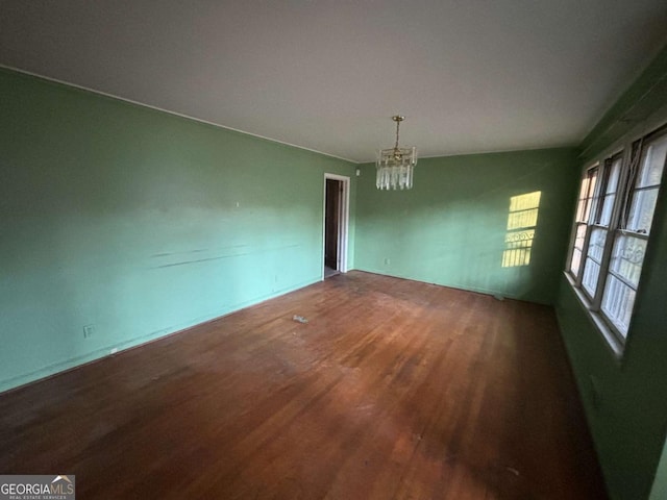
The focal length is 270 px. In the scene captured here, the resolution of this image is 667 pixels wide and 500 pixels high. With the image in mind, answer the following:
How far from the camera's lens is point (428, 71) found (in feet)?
5.59

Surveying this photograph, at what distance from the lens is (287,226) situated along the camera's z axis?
4258 millimetres

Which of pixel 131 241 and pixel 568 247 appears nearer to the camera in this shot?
pixel 131 241

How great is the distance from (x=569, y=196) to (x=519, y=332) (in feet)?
7.05

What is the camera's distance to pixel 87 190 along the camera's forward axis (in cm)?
224

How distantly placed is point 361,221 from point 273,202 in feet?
7.83

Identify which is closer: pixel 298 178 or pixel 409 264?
pixel 298 178

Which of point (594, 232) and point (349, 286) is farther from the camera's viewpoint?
point (349, 286)

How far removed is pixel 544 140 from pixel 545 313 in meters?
2.39

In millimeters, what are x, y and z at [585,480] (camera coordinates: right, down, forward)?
(1381, 1267, 1458)

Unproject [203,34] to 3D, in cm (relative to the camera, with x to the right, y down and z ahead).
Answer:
(-68, -113, 140)

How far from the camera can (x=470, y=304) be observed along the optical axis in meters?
4.09

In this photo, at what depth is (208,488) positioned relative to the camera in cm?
137

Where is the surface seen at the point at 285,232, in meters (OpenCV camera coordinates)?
(-0.77, -0.27, 4.24)

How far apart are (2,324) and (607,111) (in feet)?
17.0

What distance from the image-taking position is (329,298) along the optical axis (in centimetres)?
425

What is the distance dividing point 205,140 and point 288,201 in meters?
1.47

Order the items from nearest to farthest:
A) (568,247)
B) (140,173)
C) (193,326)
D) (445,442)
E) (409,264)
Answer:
(445,442), (140,173), (193,326), (568,247), (409,264)

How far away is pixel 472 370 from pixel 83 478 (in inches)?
110

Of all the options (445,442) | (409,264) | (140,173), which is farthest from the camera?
(409,264)

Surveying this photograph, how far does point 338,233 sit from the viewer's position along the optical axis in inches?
232

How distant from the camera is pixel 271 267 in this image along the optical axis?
4.11 meters

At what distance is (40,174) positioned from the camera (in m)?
2.02
